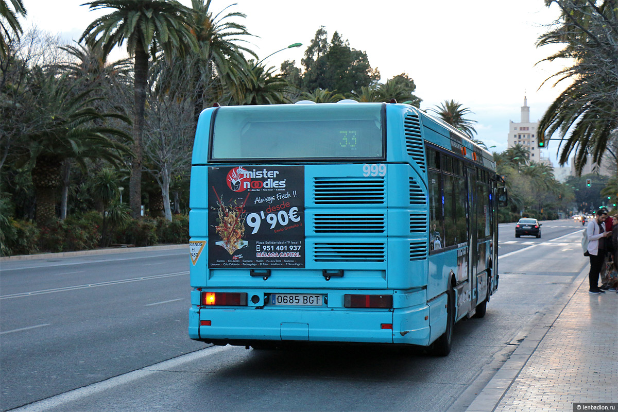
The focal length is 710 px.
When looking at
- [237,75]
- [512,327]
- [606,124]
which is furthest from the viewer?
[237,75]

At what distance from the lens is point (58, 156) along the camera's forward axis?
29938 millimetres

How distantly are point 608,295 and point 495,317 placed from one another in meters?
3.81

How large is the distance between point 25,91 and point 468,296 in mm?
24250

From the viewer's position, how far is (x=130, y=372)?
285 inches

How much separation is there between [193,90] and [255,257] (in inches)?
1370

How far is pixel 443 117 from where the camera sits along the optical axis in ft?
225

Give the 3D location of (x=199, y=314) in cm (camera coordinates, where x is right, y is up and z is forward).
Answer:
(-107, -107, 691)

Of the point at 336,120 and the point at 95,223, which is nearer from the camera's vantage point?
the point at 336,120

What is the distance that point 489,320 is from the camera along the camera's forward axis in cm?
1123

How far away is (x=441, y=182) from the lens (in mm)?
7832

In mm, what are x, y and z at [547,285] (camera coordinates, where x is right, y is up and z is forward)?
(5846, -1936, 17281)

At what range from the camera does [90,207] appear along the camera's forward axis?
4744 centimetres

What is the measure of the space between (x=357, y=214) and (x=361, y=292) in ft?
2.44

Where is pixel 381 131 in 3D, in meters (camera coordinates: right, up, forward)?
(0.70, 0.72, 6.82)

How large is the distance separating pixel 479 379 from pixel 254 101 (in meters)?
38.6

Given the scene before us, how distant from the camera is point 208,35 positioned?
3841cm

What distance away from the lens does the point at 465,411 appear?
558 cm

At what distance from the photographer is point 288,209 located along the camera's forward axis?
6855 mm

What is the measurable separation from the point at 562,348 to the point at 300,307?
348cm

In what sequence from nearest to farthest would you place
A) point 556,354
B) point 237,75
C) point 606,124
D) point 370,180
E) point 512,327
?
point 370,180 → point 556,354 → point 512,327 → point 606,124 → point 237,75

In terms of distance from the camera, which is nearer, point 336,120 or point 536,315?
point 336,120

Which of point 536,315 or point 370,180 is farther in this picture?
point 536,315
